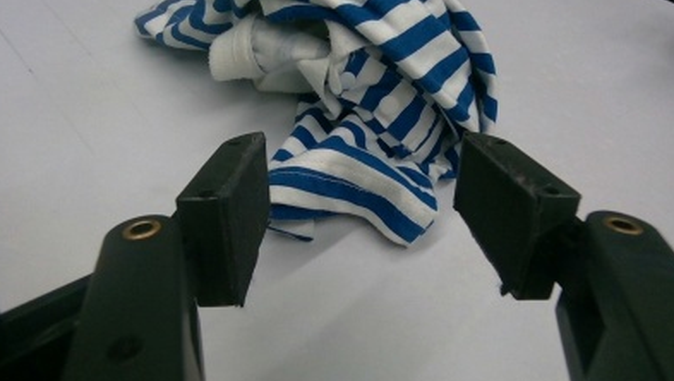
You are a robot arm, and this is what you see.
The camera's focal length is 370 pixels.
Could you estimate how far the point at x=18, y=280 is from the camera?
139 mm.
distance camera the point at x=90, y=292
60 mm.
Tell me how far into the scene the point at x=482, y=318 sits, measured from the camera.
153 mm.
